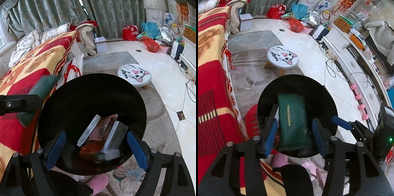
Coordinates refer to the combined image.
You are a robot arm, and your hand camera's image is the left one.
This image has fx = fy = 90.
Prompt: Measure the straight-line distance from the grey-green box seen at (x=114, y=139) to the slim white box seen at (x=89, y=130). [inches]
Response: 3.4

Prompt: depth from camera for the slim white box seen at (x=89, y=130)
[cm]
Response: 27.6

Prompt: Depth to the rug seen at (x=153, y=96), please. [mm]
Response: 695

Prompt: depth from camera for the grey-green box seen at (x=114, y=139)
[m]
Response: 0.234

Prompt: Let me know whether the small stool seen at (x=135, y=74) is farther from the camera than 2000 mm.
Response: nope

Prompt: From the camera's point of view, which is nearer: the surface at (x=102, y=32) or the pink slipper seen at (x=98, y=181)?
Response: pink slipper seen at (x=98, y=181)

